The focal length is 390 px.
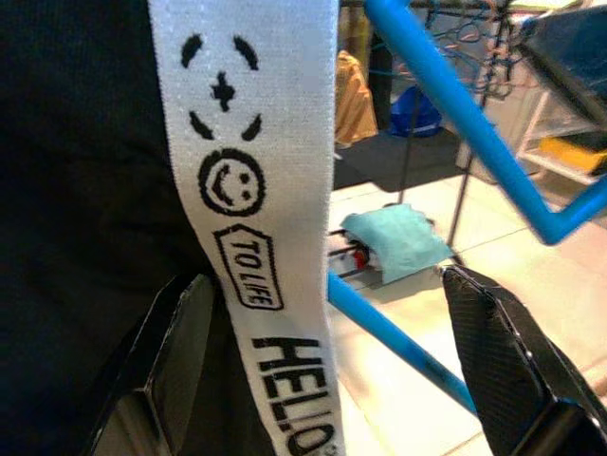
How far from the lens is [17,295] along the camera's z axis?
10.4 centimetres

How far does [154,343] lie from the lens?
72mm

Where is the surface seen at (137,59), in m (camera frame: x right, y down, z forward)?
(-0.036, -0.035, 0.080)

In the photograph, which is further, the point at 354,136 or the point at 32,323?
the point at 354,136

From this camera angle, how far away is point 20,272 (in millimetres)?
101

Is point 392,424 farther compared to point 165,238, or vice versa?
point 392,424

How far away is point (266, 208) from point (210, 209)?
1.2cm

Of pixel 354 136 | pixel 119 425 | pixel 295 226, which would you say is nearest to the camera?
pixel 119 425

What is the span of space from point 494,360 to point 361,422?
0.904 m

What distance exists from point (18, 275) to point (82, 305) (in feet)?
0.066

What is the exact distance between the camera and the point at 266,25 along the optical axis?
70 mm

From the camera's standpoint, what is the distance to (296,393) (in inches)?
4.92

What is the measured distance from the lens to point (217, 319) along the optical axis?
0.096 metres

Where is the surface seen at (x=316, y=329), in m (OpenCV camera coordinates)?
(0.003, 0.030, 0.112)

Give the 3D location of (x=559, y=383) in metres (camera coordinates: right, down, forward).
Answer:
(0.044, 0.027, 0.065)

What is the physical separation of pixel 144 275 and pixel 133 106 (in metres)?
0.040

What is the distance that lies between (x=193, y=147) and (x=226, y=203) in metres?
0.013

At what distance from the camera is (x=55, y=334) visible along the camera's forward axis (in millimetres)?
103

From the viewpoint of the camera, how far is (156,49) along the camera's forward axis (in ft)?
0.234

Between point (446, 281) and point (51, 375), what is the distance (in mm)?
115

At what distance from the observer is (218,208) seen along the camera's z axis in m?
0.081

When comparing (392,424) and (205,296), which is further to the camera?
(392,424)

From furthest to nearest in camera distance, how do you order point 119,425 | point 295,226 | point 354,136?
point 354,136 → point 295,226 → point 119,425
